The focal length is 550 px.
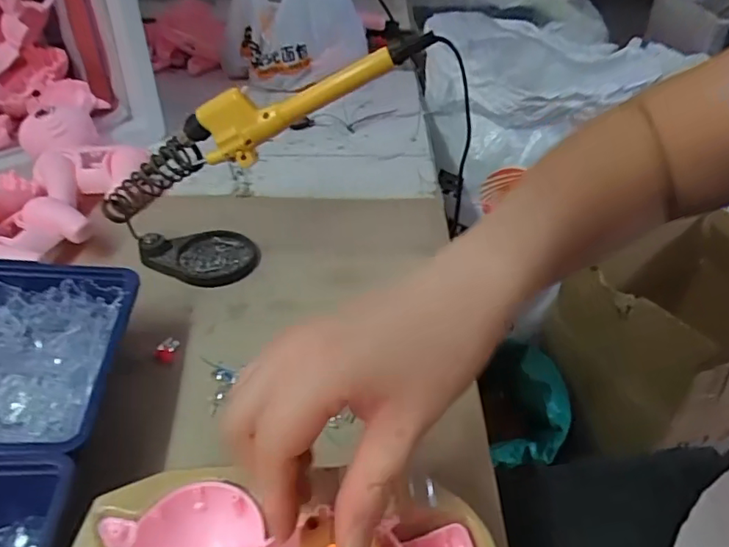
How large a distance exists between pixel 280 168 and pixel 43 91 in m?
0.337

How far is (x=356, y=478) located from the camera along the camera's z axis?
0.647ft

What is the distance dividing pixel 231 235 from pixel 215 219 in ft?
0.104

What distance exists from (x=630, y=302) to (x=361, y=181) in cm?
41.8

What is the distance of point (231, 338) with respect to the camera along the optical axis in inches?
15.43

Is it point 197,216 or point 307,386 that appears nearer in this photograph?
point 307,386

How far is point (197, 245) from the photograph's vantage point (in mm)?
476

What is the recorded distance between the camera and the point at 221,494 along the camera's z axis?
0.260 meters

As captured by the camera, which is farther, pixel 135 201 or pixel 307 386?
pixel 135 201

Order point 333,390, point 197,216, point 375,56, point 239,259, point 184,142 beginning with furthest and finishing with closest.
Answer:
point 197,216 → point 239,259 → point 184,142 → point 375,56 → point 333,390

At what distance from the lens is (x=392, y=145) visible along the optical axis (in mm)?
635

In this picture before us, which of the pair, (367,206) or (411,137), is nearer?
(367,206)

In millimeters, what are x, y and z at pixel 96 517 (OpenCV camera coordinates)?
(-118, 107, 242)

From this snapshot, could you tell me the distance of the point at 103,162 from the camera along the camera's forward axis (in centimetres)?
54.3

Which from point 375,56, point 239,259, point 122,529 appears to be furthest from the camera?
point 239,259

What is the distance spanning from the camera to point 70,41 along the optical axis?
0.692 metres

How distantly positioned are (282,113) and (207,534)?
27.2cm

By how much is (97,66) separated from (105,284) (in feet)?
1.377

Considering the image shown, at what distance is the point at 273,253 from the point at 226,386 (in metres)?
0.148

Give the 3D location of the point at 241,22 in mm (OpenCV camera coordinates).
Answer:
(-179, -365, 800)

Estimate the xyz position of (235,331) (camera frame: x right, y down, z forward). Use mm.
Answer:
(-93, 42, 397)

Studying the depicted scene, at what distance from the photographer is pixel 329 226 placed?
1.666ft

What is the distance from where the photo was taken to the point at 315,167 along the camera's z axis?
0.617 metres
